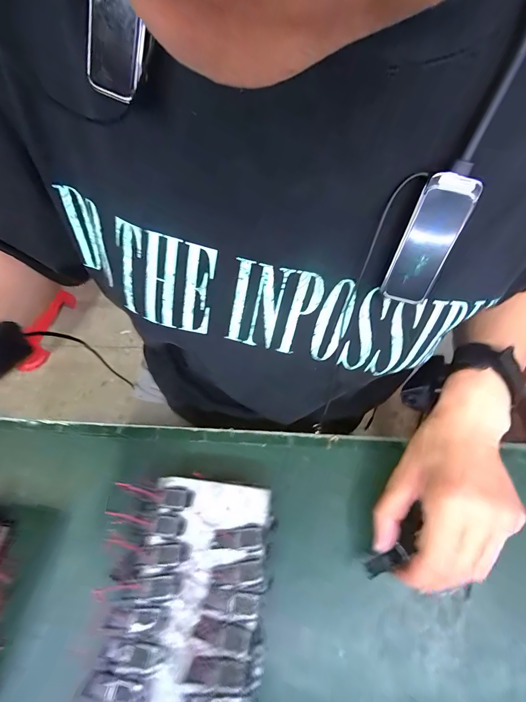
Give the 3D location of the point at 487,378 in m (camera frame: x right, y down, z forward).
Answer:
(0.190, 0.023, 0.269)

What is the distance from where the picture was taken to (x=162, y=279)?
20.2 centimetres

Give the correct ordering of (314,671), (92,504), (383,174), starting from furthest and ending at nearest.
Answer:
(92,504) > (314,671) > (383,174)

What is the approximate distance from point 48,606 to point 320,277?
13.15 inches

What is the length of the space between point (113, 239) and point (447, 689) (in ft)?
1.27

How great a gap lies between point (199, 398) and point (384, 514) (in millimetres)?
228

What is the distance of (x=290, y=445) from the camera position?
1.028 feet

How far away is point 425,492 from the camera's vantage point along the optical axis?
0.751ft

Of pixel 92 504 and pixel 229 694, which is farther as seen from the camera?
pixel 92 504

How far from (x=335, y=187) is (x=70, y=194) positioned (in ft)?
0.55

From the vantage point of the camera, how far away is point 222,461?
31.0 centimetres

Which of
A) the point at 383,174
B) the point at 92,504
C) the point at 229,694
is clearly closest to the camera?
the point at 383,174

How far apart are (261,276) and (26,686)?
1.098 feet

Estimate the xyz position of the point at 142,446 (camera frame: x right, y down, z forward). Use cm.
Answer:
(-12.1, 9.5, 32.0)

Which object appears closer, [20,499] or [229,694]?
[229,694]

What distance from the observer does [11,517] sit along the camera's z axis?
29.2 centimetres

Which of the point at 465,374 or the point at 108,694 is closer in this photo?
the point at 108,694

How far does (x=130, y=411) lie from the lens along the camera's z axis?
42.13 inches

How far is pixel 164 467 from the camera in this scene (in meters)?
0.31

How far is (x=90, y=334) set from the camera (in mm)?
1089

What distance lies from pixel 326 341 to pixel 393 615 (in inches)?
8.69

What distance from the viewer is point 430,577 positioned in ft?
0.68

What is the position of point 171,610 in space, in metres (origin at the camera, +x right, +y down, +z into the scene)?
(-0.059, 0.169, 0.208)
